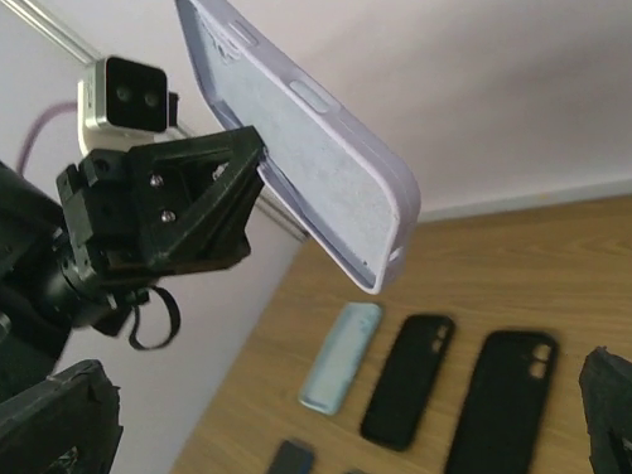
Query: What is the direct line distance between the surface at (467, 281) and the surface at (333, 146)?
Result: 44.5 centimeters
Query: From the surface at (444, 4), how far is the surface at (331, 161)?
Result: 33.7 centimeters
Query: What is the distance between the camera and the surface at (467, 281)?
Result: 56.9 centimeters
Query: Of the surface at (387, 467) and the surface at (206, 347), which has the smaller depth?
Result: the surface at (387, 467)
